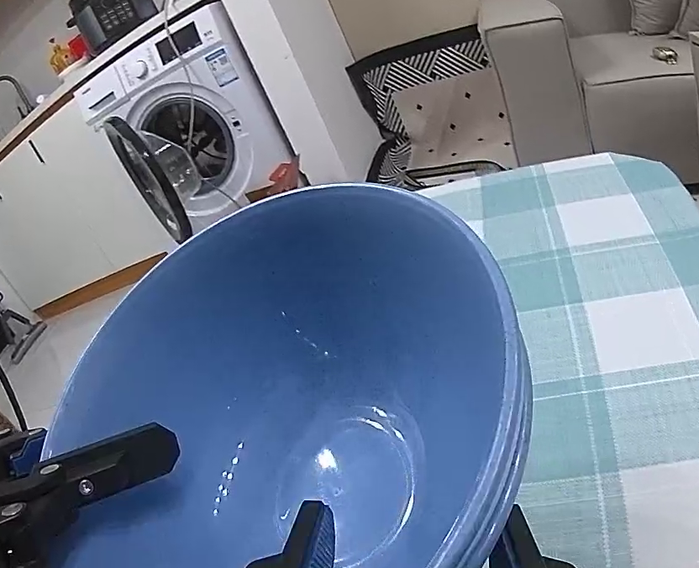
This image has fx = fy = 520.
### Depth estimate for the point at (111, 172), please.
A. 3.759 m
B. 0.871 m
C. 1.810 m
C. 1.810 m

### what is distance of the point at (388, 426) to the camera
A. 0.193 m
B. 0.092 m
A. 0.193 m

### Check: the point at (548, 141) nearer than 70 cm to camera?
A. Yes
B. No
B. No

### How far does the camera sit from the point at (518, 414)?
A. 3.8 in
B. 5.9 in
A. 3.8 in

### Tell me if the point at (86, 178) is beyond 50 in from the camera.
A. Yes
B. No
A. Yes

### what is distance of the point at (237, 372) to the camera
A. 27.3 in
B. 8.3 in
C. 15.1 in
B. 8.3 in

